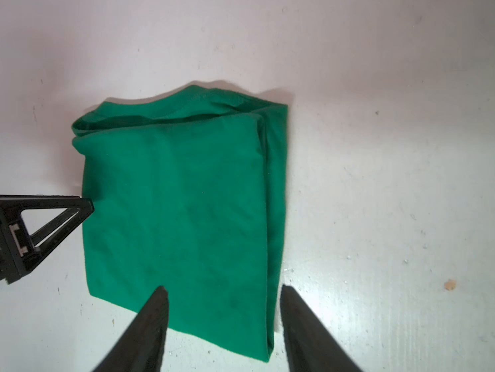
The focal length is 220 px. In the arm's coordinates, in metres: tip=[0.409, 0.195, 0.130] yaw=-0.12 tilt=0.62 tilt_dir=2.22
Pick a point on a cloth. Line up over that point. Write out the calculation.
Cloth: pixel (186, 156)
Spot straight below the gripper: (277, 229)
Error right in the picture ≈ -0.085 m
Error up in the picture ≈ 0.058 m
Picture right, in the arm's axes = (cos(yaw), sin(yaw)) = (cos(-0.12), sin(-0.12)) = (0.993, -0.120)
Picture up, in the arm's axes = (-sin(yaw), cos(yaw)) = (0.120, 0.993)
Move = error right · picture right + error up · picture up = -0.085 · (0.993, -0.120) + 0.058 · (0.120, 0.993) = (-0.077, 0.068) m
Target = tip + move = (0.409, 0.195) + (-0.077, 0.068) = (0.332, 0.263) m
Distance to move = √((-0.077)² + 0.068²) = 0.103 m
Already lined up (within 0.02 m)? 0.103 ≥ 0.02, so no
